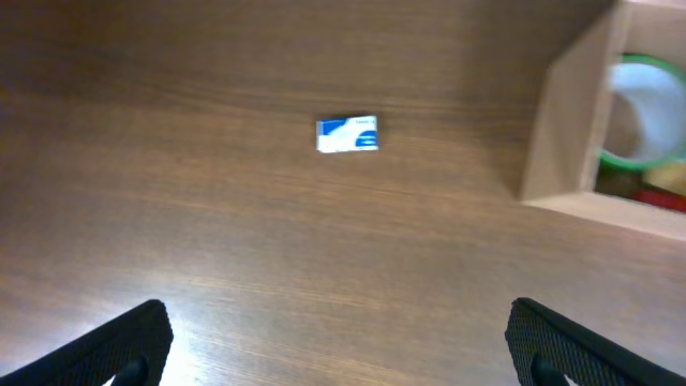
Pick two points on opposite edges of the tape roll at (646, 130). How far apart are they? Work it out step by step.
True size ≈ 8.8 cm
Edges: (641, 169), (654, 58)
Apparent size = sqrt((654 - 641)^2 + (169 - 58)^2) = 112 px
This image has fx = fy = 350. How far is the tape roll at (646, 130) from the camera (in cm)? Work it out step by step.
Depth = focal length * true size / apparent size = 350 * 8.8 / 112 = 27.5 cm
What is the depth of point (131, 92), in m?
0.378
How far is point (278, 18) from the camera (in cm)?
36.6
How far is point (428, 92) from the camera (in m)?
0.339
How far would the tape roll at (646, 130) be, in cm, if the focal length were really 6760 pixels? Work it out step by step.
Depth = focal length * true size / apparent size = 6760 * 8.8 / 112 = 531.1 cm
